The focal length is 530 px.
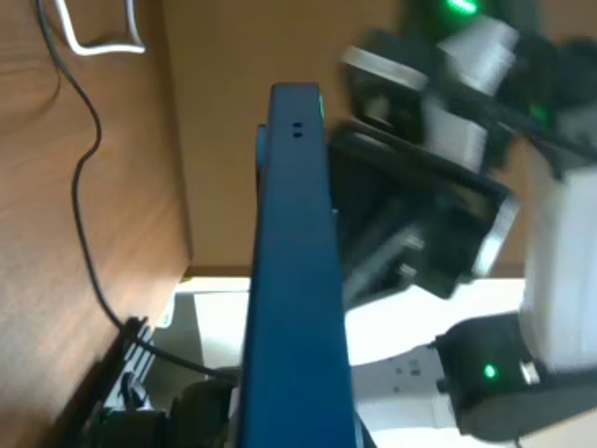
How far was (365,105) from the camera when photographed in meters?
0.25

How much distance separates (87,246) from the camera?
1.856ft

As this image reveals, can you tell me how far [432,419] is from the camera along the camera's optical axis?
442 mm

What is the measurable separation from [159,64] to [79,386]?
0.52 metres

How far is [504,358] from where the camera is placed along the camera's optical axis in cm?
43.6

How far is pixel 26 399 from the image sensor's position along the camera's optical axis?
1.437 feet

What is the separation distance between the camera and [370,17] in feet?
2.79

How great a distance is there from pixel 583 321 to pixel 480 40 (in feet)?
0.76

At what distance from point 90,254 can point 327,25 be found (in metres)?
0.53

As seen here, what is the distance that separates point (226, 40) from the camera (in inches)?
34.72

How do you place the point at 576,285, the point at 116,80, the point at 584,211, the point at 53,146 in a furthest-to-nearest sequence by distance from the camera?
1. the point at 116,80
2. the point at 53,146
3. the point at 576,285
4. the point at 584,211

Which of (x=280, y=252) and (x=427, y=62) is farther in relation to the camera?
(x=427, y=62)

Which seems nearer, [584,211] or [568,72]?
[568,72]

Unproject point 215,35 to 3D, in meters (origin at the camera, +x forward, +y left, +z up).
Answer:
(0.881, 0.138, 0.313)

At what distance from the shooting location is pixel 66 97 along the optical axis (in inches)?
20.80

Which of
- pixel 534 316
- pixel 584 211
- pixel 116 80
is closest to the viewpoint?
pixel 584 211

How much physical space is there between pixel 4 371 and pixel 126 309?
0.27 metres

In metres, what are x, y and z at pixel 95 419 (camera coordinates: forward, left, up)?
(0.506, 0.194, -0.187)

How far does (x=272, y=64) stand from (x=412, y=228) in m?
0.70

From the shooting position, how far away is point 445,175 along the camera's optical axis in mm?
258

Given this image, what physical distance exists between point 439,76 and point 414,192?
55 mm

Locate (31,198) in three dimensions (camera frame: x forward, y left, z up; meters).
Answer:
(0.459, 0.231, 0.022)

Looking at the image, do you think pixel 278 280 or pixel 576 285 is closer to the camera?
pixel 278 280
